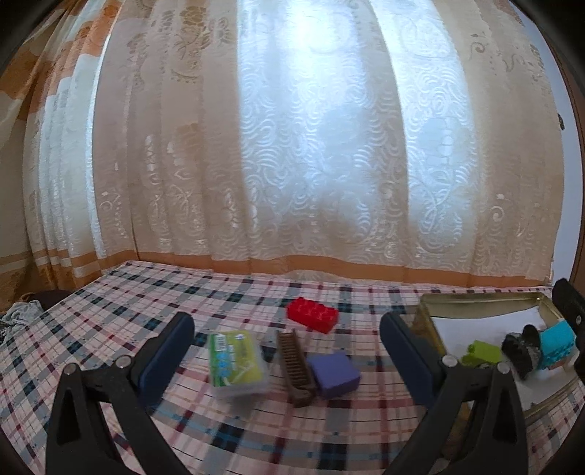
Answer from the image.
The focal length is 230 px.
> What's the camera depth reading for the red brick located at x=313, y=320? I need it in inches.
Around 10.5 inches.
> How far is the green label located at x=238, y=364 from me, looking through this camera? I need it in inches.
About 7.0 inches from the camera.
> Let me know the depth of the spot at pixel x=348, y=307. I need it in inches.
12.2 inches from the camera.
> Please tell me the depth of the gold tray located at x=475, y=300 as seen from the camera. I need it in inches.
Estimated at 8.9 inches.
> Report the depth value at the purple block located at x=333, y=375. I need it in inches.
I'd estimate 6.9 inches.
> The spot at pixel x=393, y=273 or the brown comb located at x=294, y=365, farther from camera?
The spot at pixel x=393, y=273 is farther.
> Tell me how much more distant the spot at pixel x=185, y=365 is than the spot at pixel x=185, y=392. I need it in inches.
Just about 1.3 inches.
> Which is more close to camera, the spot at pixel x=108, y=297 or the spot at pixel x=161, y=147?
The spot at pixel x=108, y=297 is nearer the lens.
